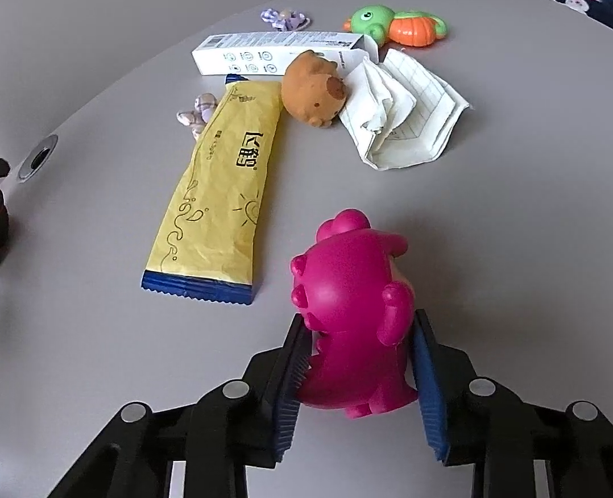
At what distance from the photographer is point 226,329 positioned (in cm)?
14.1

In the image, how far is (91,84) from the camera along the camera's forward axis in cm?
30.7

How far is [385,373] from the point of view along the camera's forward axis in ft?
0.32

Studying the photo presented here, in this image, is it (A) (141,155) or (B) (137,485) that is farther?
(A) (141,155)

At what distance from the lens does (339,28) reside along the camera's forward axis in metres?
0.26

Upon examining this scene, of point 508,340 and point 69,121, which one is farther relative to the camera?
point 69,121

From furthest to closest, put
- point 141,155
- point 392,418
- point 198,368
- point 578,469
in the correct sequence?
point 141,155, point 198,368, point 392,418, point 578,469

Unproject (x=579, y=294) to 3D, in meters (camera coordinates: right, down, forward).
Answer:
(0.112, 0.020, 0.111)

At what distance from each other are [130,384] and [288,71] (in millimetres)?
180

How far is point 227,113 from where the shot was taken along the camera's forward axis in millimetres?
183

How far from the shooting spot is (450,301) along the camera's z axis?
12.6 centimetres

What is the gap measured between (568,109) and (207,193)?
0.725 feet

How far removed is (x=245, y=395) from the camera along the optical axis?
7.8 cm

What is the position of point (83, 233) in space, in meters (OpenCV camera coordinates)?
(-0.147, -0.008, 0.195)

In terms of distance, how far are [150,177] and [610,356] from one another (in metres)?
0.26

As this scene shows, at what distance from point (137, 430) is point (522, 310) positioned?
0.13 m

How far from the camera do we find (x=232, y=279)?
140 mm

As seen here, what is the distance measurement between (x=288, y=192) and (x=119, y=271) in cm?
10.2

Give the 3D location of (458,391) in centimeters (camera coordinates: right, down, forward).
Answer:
(3.5, 3.5, 7.3)

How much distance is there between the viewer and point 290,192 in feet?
0.56

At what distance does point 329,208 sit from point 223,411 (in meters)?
0.11

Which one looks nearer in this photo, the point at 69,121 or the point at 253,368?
the point at 253,368

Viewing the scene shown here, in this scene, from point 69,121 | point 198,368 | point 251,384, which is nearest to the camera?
point 251,384
